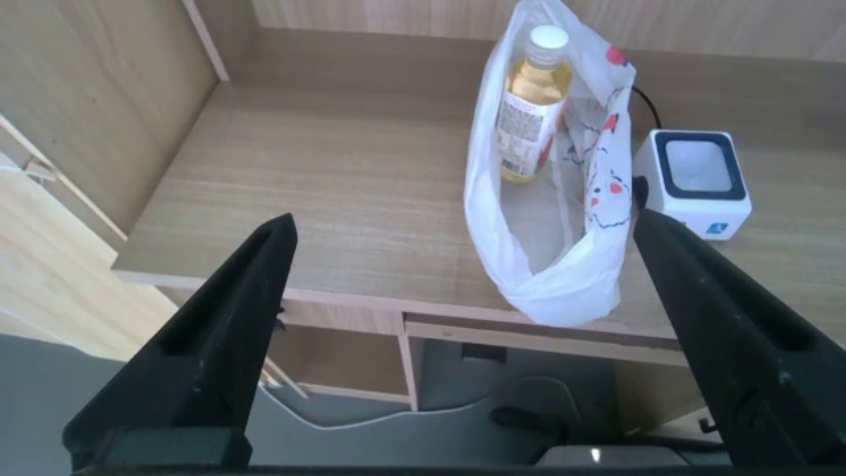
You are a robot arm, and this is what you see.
<question>What is the 3D position of the bottle relative to the camera, given as x, y, z in mm with axes x right, y down, z forward?</question>
<answer>(113, -159, 412)</answer>
